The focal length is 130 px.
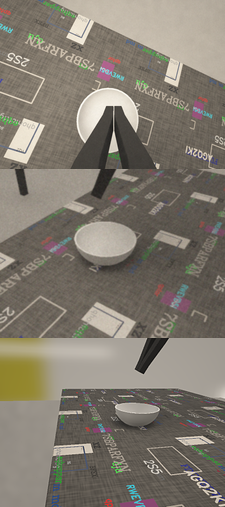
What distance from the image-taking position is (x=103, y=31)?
0.339m

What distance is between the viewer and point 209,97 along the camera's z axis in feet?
1.231

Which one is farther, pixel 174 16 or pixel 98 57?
pixel 174 16

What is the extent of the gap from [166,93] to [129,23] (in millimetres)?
1246

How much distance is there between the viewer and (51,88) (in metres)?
0.285

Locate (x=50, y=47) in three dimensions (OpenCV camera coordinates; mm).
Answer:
(-145, -87, 301)

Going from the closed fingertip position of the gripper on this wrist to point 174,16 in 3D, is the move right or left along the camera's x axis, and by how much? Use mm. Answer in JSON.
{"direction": "right", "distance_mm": 741}

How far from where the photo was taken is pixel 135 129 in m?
0.263

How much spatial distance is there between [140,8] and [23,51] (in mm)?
1502

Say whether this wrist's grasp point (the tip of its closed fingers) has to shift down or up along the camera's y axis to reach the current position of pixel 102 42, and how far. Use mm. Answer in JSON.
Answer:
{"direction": "up", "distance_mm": 145}

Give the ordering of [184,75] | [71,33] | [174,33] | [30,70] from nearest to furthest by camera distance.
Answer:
[30,70] < [71,33] < [184,75] < [174,33]

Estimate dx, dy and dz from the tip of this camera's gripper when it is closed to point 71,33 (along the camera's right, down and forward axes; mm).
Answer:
(-103, -161, 160)

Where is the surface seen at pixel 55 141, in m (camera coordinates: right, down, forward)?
(-0.120, 0.119, 0.268)

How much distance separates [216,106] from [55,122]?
436 millimetres

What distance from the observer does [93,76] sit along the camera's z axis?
0.311 m

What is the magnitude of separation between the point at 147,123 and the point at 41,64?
28.8cm

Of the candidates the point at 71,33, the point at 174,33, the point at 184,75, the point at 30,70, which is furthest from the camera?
the point at 174,33

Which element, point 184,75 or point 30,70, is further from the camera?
point 184,75

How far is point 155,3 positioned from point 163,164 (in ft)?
5.622

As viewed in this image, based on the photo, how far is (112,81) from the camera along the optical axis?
319 mm

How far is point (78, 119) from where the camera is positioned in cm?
24.3

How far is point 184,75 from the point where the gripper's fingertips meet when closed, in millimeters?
303

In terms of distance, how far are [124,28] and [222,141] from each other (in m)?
1.269

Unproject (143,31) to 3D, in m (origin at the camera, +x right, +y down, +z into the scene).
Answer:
(0.338, -0.581, 1.407)

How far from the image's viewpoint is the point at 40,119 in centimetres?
26.9

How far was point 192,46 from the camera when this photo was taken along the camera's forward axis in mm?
1519

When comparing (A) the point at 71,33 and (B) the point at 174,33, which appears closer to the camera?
(A) the point at 71,33
